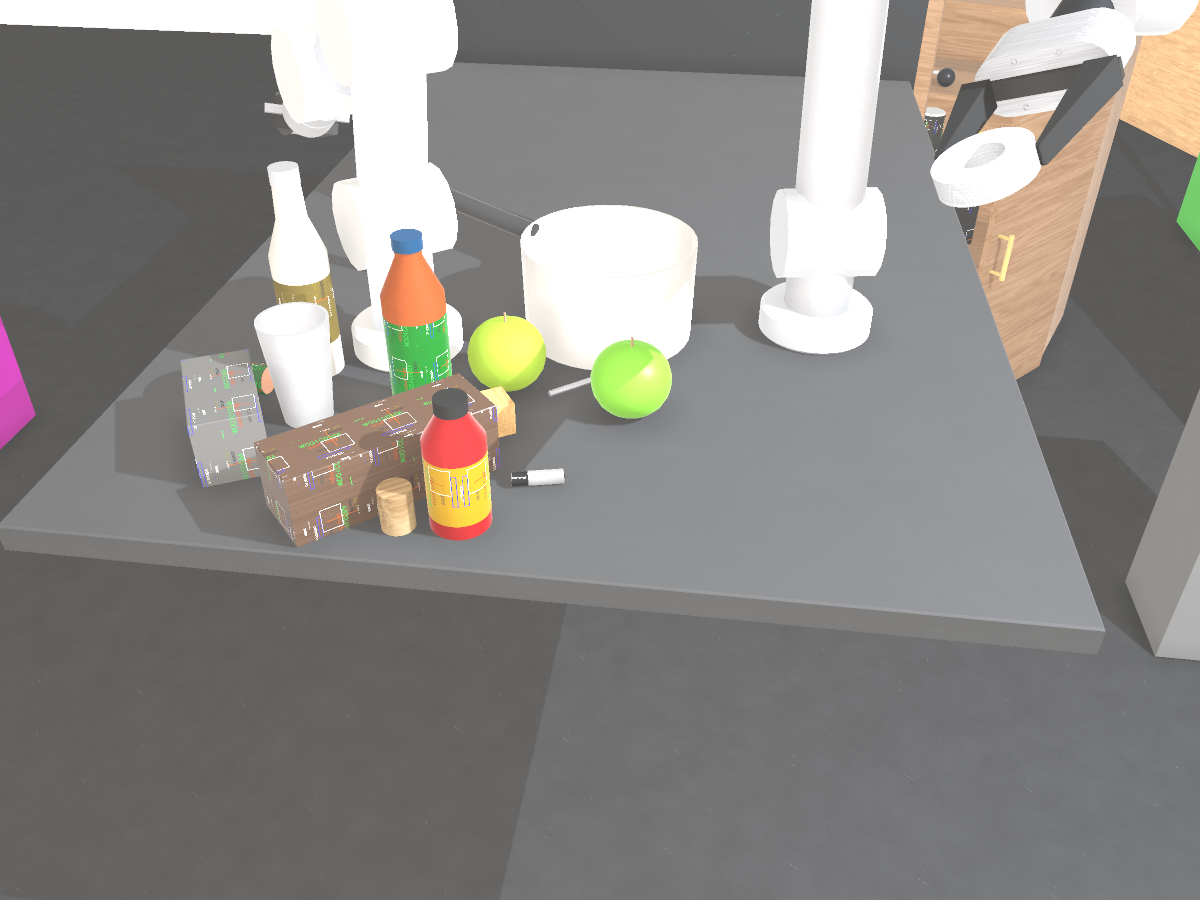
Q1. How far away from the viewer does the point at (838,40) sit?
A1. 1064 mm.

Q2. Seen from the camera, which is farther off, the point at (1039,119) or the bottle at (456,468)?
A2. The point at (1039,119).

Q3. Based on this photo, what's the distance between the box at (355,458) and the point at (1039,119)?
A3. 1822 mm.

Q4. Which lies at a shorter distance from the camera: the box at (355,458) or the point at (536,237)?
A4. The box at (355,458).

